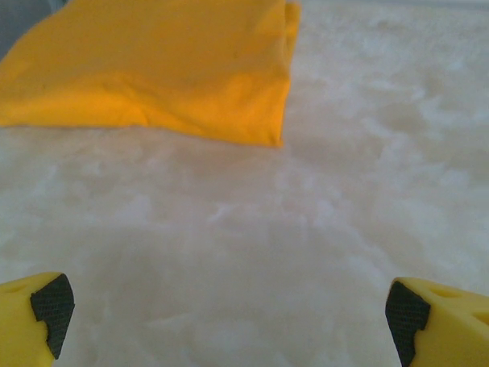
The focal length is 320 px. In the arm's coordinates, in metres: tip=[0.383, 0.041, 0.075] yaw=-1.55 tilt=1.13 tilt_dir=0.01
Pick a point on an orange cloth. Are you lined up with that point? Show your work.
Orange cloth: pixel (181, 56)
Going straight down, the gripper lands at: (225, 340)
Error right in the image ≈ -0.035 m
Error up in the image ≈ 0.190 m
Image right, in the arm's axes = (cos(yaw), sin(yaw)) = (cos(-1.55), sin(-1.55)) = (0.021, -1.000)
Image up, in the arm's axes = (-sin(yaw), cos(yaw)) = (1.000, 0.021)
Move = error right × image right + error up × image up = -0.035 × (0.021, -1.000) + 0.190 × (1.000, 0.021) = (0.189, 0.039) m
New position = tip + move = (0.383, 0.041) + (0.189, 0.039) = (0.572, 0.080) m
Length of the move = √(0.189² + 0.039²) = 0.193 m
Lined up (within 0.02 m)? 0.193 ≥ 0.02, so no
